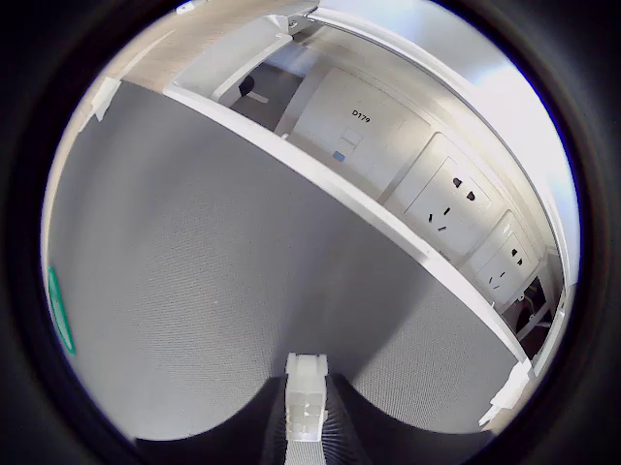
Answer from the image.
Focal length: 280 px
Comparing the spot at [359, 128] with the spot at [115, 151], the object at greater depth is the spot at [359, 128].
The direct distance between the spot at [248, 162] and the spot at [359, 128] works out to 13.1 cm.
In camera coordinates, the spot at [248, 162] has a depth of 8.0 cm.
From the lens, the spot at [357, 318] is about 7.8 cm away.
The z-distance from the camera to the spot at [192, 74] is 8.6 cm.
